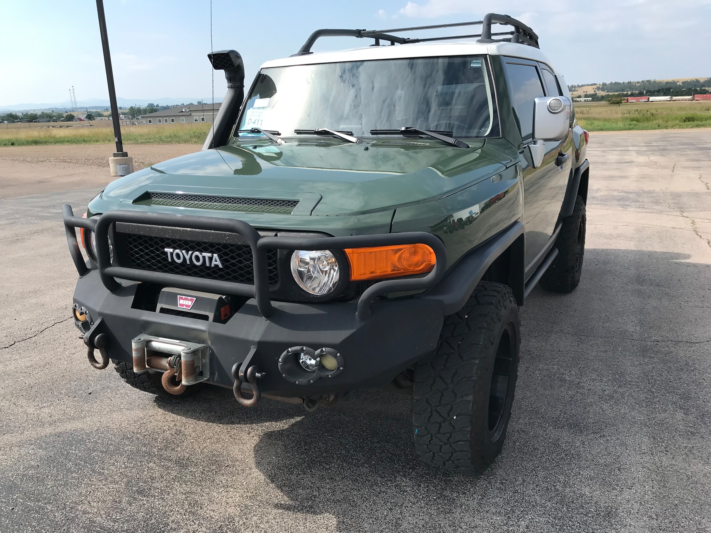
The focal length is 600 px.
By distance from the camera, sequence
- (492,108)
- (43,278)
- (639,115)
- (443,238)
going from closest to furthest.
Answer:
(443,238) < (492,108) < (43,278) < (639,115)

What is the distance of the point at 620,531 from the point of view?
92.8 inches

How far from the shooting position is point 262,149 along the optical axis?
3295 millimetres

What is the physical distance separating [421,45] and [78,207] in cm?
860

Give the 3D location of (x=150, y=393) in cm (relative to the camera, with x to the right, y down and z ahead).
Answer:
(-124, 77, 362)

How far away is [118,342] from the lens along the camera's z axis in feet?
8.31

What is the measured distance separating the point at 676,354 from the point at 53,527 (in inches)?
150

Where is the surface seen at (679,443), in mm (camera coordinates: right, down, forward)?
(1608, 882, 2969)

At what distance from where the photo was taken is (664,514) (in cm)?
245

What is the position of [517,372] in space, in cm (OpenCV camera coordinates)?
(91, 60, 336)

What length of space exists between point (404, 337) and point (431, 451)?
2.07ft

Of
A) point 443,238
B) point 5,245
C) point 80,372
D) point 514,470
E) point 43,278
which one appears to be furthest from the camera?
point 5,245

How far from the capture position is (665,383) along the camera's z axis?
12.0 feet

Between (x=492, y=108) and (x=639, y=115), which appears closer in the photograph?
(x=492, y=108)

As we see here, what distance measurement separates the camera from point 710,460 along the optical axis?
2.81m

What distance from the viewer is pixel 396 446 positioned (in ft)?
9.84

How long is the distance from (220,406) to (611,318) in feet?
10.4

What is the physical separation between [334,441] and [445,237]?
4.41 ft

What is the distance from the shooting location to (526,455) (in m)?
2.90

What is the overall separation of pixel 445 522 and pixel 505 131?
81.6 inches

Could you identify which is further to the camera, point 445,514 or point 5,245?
point 5,245

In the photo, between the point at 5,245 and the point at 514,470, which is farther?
the point at 5,245

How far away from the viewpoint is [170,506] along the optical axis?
2588 millimetres
